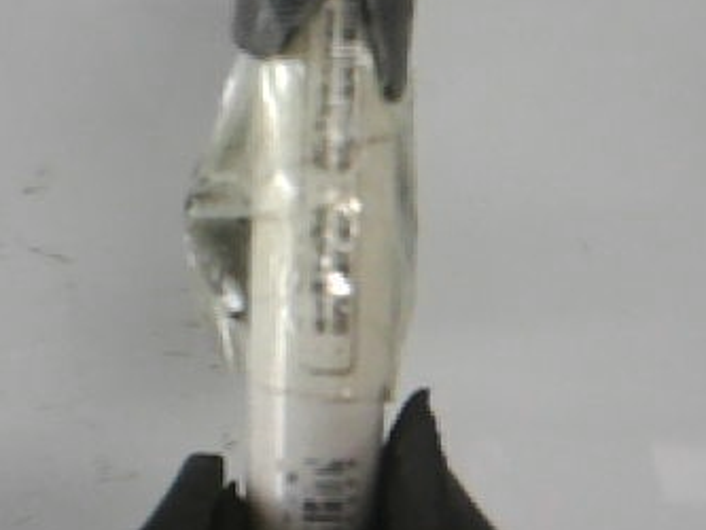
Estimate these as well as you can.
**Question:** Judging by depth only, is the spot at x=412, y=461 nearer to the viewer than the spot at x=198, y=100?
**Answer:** Yes

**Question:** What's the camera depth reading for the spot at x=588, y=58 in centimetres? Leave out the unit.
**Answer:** 17.9

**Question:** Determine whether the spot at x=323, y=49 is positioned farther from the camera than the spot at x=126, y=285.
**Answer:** No

